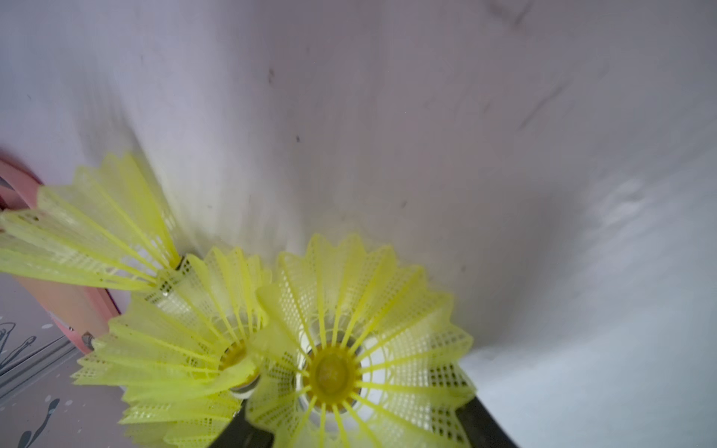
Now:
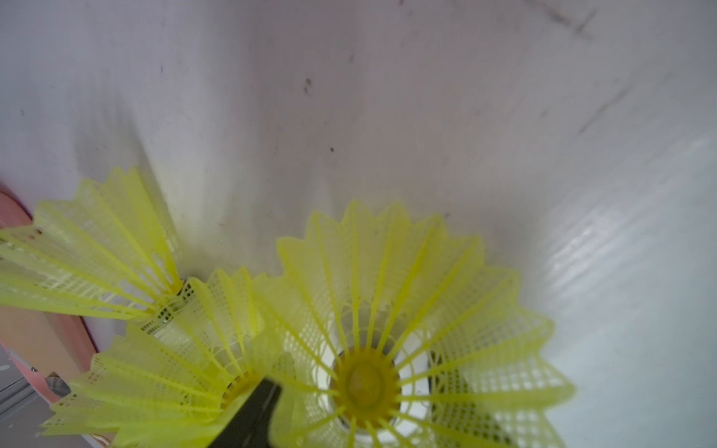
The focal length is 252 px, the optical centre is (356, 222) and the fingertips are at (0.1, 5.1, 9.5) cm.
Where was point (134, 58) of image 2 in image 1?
[120, 49]
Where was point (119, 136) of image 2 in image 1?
[113, 122]
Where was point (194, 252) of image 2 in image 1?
[190, 231]
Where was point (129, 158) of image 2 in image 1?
[123, 143]
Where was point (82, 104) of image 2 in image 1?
[78, 91]
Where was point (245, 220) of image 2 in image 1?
[230, 202]
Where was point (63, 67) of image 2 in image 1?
[58, 56]
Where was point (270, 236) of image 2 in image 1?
[252, 219]
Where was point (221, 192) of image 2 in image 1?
[206, 176]
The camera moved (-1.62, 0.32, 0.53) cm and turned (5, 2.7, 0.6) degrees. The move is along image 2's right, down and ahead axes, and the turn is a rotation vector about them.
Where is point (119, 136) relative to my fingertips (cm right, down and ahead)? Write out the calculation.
In image 1: (113, 122)
Lens distortion: small
Without the rotation = (113, 122) rotated by (-5, -2.7, -0.6) degrees = (96, 145)
Shift in x = 96 − 119 = -23 px
Pixels from centre = 96 − 356 = -260 px
Depth = (focal length × move right − pixels from centre × move ahead) ÷ shift = (252 × (-1.62) − (-260) × 0.53) ÷ (-23) = (-408.24 − (-137.8)) ÷ (-23) = -270.44 ÷ (-23) = 11.8 cm
Right of the camera ≈ -11.2 cm
Down from the camera ≈ -3.7 cm
From the fingertips = (right, down, depth) − fingertips = (-11.2, -3.7, 11.8) − (0.1, 5.1, 9.5) = (-11.3, -8.8, 2.3) cm
Between the fingers? no
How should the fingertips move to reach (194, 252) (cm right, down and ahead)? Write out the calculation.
In image 1: (190, 231)
Lens distortion: small
Without the rotation = (190, 231) rotated by (-5, -2.7, -0.6) degrees = (171, 256)
Shift in x = 171 − 194 = -23 px
Pixels from centre = 171 − 356 = -185 px
Depth = (focal length × move right − pixels from centre × move ahead) ÷ shift = (252 × (-1.62) − (-185) × 0.53) ÷ (-23) = (-408.24 − (-98.05)) ÷ (-23) = -310.19 ÷ (-23) = 13.5 cm
Right of the camera = (x − centre x) × depth ÷ focal length = (194 − 356) × 13.5 ÷ 252 = -8.7 cm
Down from the camera = (y − centre y) × depth ÷ focal length = (252 − 222) × 13.5 ÷ 252 = 1.6 cm
From the fingertips = (right, down, depth) − fingertips = (-8.7, 1.6, 13.5) − (0.1, 5.1, 9.5) = (-8.8, -3.5, 4.0) cm
Between the fingers? no
